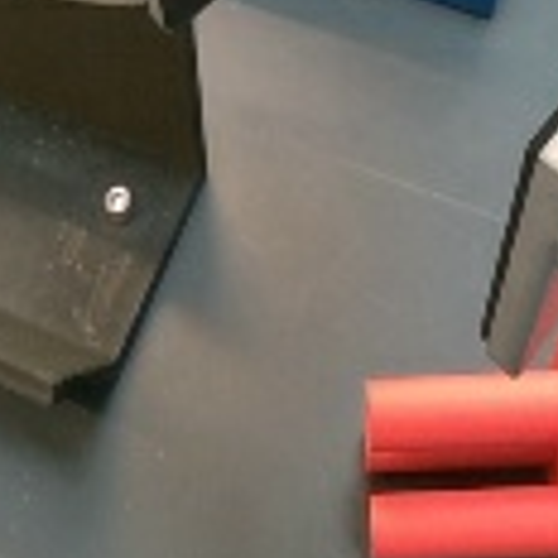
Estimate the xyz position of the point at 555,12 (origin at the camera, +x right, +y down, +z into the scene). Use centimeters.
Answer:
(13.0, -9.4, 34.8)

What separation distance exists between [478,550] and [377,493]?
0.039 m

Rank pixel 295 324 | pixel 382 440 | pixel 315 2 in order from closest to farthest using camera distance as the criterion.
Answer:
pixel 382 440, pixel 295 324, pixel 315 2

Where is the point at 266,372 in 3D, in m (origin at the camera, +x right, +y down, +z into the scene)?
(-0.004, 0.025, 0.264)

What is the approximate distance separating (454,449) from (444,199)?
9.6 cm

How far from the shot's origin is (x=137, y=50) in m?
0.269

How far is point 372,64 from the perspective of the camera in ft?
1.091

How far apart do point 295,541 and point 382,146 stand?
0.435 ft

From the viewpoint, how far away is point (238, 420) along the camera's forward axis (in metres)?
0.255

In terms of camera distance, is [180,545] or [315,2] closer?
[180,545]

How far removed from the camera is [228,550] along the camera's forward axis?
0.235 metres

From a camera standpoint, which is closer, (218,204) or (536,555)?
(536,555)

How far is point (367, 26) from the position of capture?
344 mm

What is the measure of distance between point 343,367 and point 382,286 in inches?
1.21

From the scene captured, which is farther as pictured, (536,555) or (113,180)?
(113,180)

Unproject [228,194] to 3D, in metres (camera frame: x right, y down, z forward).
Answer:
(-0.020, -0.025, 0.300)

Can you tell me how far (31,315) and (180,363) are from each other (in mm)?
54

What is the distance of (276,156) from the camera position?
0.309 metres

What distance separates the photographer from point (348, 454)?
0.818 ft

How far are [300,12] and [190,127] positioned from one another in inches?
3.68

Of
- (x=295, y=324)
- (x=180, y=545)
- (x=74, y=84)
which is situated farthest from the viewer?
(x=74, y=84)

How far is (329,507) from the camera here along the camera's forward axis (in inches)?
9.51

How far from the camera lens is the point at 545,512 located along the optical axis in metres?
0.212
